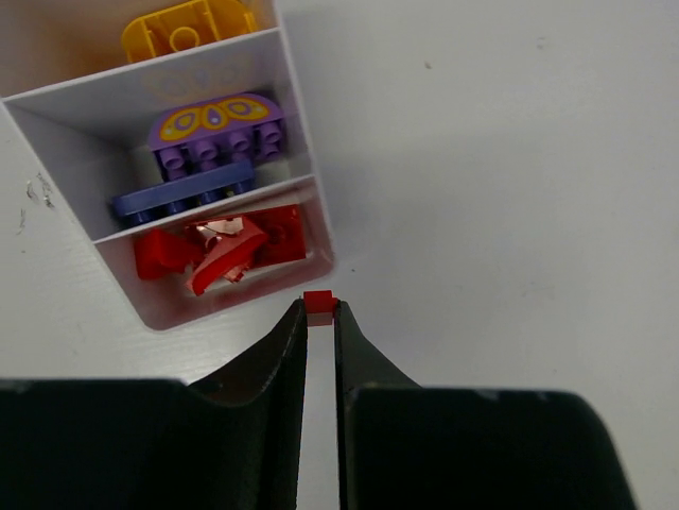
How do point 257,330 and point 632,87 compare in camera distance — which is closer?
point 257,330

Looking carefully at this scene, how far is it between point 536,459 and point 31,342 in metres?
0.296

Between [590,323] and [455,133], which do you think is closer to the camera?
[455,133]

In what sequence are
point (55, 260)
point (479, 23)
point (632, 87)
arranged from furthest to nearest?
point (632, 87) > point (479, 23) > point (55, 260)

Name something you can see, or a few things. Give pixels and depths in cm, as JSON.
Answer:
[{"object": "white three-compartment tray", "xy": [58, 149], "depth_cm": 15.7}, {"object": "tiny red lego", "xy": [318, 301], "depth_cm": 14.0}]

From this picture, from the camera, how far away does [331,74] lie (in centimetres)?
25.8

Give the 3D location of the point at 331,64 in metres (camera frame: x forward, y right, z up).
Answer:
(0.257, -0.004, 0.120)

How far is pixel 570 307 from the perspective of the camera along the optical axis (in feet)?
0.995

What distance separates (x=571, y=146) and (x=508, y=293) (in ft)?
0.369

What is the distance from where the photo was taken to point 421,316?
285mm

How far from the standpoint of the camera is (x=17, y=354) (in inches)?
9.69

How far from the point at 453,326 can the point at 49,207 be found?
0.871ft

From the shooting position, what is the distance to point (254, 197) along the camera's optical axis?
178 mm

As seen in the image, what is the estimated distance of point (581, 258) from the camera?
300 mm

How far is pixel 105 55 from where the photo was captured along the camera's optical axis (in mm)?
214

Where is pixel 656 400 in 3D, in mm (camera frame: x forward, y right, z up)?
(325, 252, -113)

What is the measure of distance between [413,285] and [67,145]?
208mm

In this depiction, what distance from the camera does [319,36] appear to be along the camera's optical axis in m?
0.254
